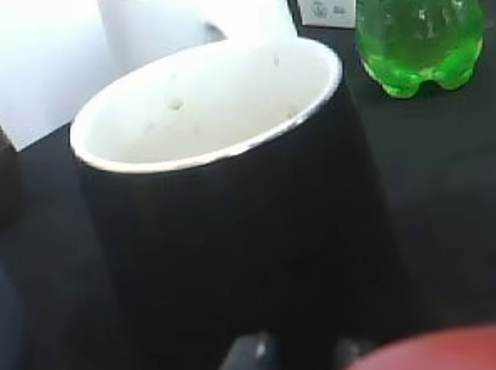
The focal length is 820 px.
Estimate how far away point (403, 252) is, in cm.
28.1
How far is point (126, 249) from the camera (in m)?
0.21
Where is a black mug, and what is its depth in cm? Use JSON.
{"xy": [234, 195], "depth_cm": 19.9}
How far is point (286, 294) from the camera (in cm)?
21.0
